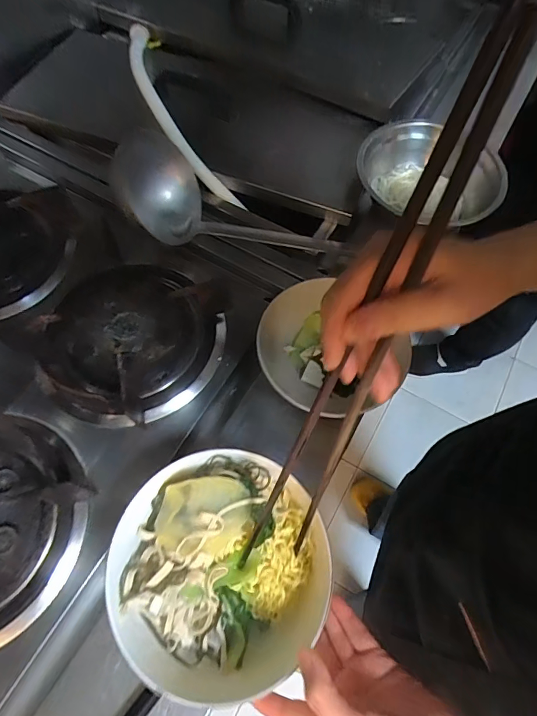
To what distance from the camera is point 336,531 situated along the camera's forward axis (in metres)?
1.106

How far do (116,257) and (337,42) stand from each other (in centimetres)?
59.3

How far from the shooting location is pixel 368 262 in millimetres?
228

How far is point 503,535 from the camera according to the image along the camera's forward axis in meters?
0.345

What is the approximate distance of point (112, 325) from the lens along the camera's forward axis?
0.482 meters

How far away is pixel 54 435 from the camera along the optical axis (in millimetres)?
452

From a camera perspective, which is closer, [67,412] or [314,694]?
[314,694]

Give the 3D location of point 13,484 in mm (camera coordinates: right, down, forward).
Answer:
(-244, 121, 399)

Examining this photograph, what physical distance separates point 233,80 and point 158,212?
24.7 centimetres

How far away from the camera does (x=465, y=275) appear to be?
22.3cm

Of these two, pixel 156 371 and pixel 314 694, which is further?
pixel 156 371

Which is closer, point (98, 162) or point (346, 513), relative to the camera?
point (98, 162)

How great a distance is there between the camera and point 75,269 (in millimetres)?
522

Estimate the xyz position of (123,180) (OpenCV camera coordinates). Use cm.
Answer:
(-18.2, -22.4, 52.4)

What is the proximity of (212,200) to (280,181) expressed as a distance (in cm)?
11.3

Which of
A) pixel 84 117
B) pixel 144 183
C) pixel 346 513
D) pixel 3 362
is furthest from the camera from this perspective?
pixel 346 513

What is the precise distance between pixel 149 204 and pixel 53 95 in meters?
0.364

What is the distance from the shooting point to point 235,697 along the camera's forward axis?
290 millimetres

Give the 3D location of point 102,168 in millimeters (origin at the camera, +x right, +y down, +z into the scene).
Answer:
(-242, -277, 609)

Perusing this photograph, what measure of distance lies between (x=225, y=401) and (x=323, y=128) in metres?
0.423

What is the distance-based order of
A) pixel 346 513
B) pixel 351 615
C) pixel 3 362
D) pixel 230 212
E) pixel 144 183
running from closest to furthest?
pixel 351 615, pixel 3 362, pixel 144 183, pixel 230 212, pixel 346 513

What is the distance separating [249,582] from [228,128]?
608 mm

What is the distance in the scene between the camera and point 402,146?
0.590 meters
